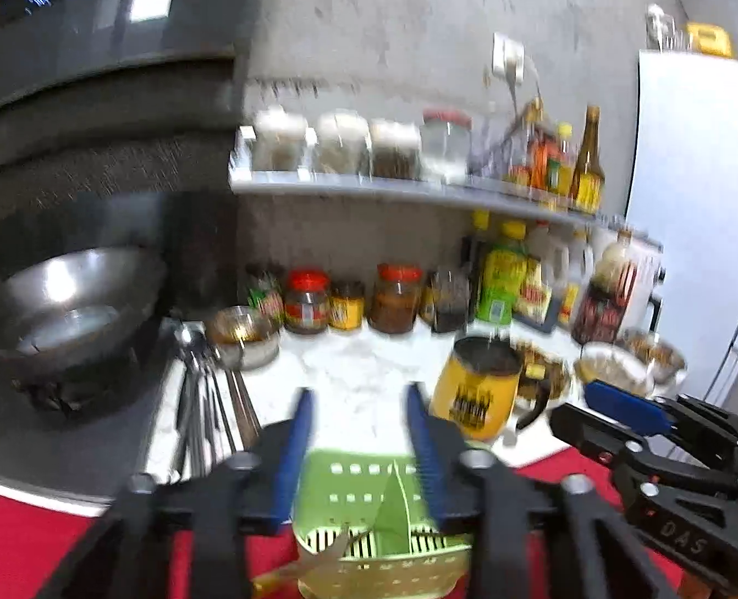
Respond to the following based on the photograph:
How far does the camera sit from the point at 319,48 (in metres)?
0.469

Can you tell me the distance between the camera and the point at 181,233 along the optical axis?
1.735 ft

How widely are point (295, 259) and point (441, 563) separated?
21.50 inches

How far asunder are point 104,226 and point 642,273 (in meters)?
1.163

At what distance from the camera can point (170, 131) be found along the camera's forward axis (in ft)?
1.461

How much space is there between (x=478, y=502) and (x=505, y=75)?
78.1 cm

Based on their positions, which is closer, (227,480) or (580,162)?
(227,480)

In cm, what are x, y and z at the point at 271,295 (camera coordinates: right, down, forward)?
(-16.7, -0.7, 56.9)

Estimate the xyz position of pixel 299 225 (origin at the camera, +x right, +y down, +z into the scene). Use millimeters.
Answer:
(-125, -134, 595)

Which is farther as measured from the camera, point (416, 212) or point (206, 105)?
point (416, 212)

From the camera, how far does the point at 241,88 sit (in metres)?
0.443

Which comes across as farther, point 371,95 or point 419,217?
point 419,217

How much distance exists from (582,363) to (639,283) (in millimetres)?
313

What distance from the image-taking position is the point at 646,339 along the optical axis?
64.9 centimetres

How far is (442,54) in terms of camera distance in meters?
0.525

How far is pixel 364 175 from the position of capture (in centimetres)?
50.9

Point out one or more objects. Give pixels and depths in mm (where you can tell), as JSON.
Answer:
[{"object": "wok", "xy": [62, 319]}, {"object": "red cloth", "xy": [1, 550]}, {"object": "yellow mug", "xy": [480, 390], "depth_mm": 340}, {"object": "green slotted utensil holder", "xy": [386, 555]}]

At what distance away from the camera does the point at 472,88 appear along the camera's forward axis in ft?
1.874
